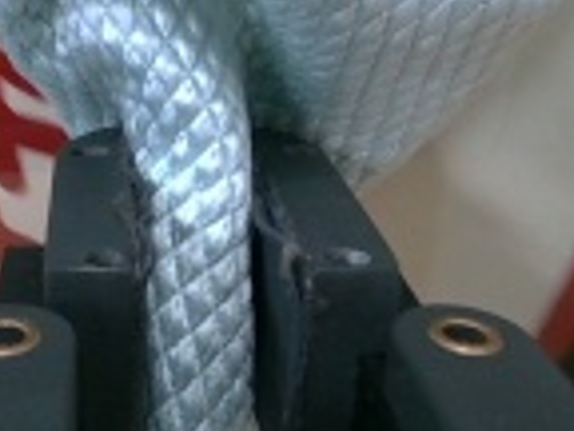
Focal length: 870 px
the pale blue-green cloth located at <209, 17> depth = 84 mm.
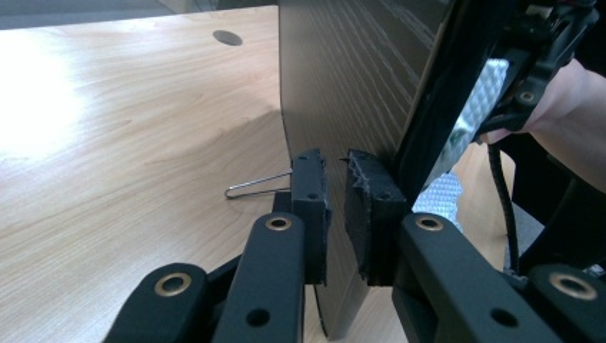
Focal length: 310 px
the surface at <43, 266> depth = 205 mm.
